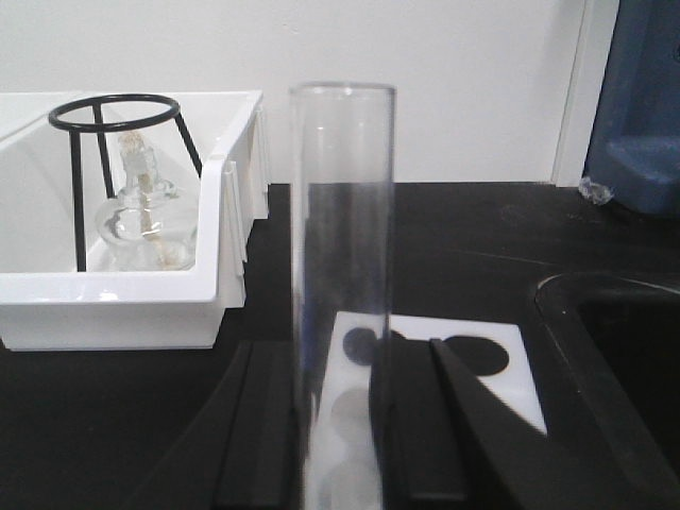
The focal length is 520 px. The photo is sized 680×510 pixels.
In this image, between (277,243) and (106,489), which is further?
(277,243)

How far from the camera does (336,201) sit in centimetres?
8.8

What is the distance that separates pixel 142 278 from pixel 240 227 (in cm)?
7.4

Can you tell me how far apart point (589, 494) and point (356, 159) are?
0.057m

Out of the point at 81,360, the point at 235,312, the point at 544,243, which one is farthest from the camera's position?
the point at 544,243

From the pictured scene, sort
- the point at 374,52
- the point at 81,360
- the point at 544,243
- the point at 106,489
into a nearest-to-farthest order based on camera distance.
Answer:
the point at 106,489 < the point at 81,360 < the point at 544,243 < the point at 374,52

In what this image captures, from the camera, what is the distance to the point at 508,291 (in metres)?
0.384

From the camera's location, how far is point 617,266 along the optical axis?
1.351 ft

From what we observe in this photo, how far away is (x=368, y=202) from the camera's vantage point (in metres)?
0.088

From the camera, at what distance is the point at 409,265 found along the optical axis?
0.418m

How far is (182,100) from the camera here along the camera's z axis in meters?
0.458

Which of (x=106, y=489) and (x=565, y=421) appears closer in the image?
(x=106, y=489)

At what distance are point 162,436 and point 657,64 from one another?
0.499 meters

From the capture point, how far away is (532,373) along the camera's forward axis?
31.1 cm

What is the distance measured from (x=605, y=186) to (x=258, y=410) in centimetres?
49.3

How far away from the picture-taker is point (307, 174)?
89 millimetres

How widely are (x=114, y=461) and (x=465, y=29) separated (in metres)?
0.445

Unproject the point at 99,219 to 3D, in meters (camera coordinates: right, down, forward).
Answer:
(-0.162, -0.014, 0.358)

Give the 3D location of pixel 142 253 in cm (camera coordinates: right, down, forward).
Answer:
(-14.0, 0.9, 37.8)

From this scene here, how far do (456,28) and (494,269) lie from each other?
0.770 feet

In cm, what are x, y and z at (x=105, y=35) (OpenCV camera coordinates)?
(-22.1, -19.4, 50.4)

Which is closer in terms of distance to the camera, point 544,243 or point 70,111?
point 70,111

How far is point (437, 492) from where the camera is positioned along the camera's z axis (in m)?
0.073
